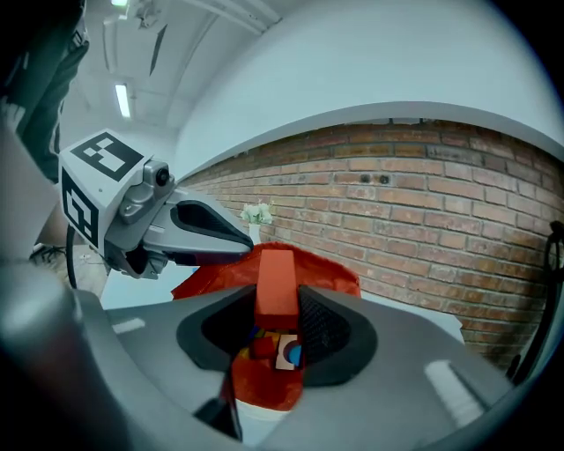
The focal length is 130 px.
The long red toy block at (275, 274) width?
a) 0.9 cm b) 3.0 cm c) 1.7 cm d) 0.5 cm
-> b
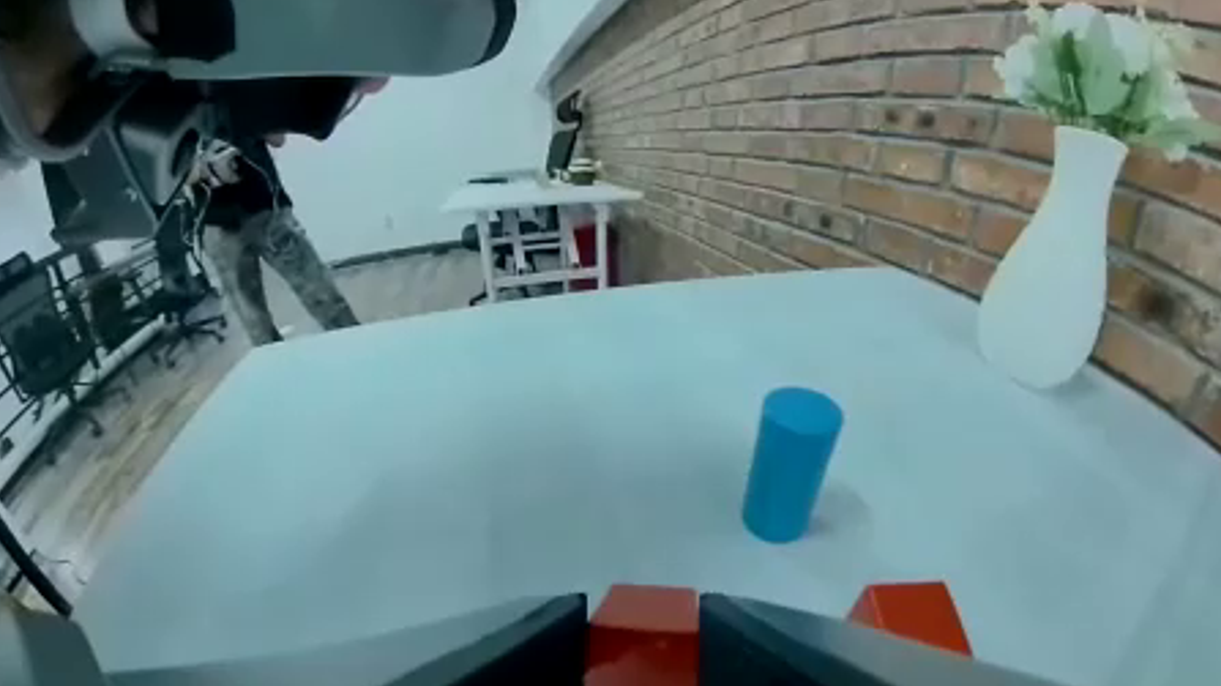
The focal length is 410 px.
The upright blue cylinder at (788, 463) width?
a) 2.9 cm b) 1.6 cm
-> a
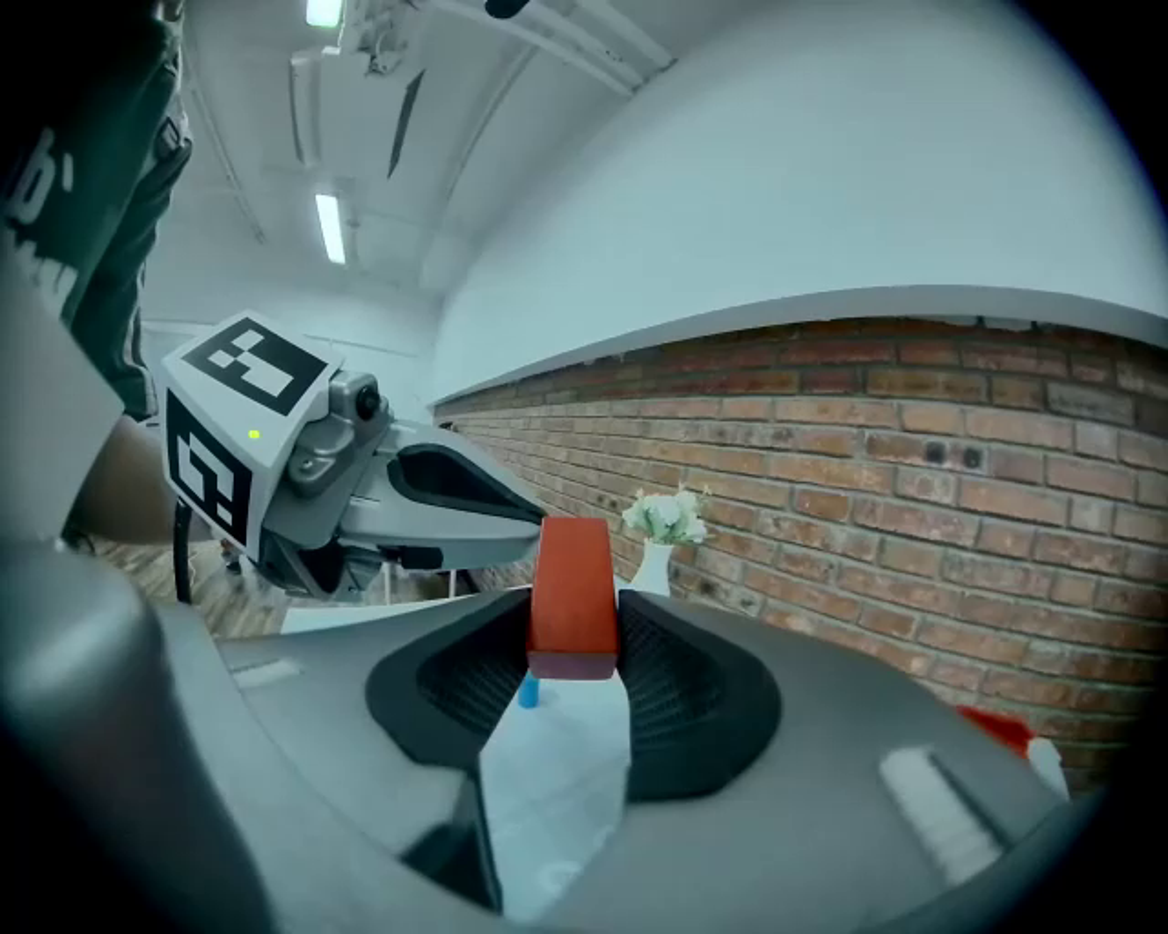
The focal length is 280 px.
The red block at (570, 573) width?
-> 3.0 cm
